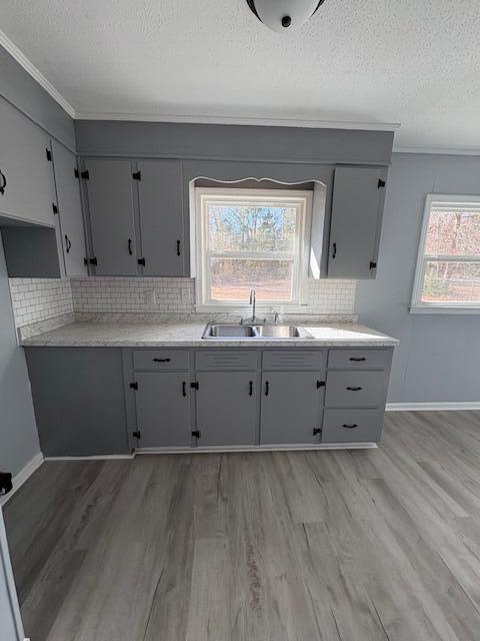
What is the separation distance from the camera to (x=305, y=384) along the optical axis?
7.09ft

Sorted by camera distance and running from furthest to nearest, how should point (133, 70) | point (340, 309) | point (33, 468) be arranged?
point (340, 309) → point (33, 468) → point (133, 70)

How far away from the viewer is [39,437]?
2102 millimetres

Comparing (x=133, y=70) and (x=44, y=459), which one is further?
(x=44, y=459)

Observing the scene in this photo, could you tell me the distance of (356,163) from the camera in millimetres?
2172

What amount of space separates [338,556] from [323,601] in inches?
9.6

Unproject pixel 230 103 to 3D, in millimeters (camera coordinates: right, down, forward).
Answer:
(-64, -1469, 1875)

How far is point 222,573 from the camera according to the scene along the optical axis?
1.37 meters

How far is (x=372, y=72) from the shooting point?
155 cm

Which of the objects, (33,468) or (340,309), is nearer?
(33,468)

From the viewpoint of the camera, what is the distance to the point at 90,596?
1265 millimetres

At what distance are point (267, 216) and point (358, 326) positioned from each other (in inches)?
52.4

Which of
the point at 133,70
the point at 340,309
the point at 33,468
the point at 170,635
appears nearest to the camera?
the point at 170,635

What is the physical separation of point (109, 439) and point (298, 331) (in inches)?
68.9

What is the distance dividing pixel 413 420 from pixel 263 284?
202 centimetres

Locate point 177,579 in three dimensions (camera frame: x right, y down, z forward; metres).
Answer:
(-0.30, 1.25, 1.34)

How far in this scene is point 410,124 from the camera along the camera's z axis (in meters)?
2.12

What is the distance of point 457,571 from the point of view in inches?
55.1

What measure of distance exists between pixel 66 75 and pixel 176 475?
264 cm

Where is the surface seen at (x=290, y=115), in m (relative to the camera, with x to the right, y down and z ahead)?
(0.37, -1.49, 2.02)

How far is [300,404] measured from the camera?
86.2 inches

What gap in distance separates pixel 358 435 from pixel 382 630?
1.23 metres
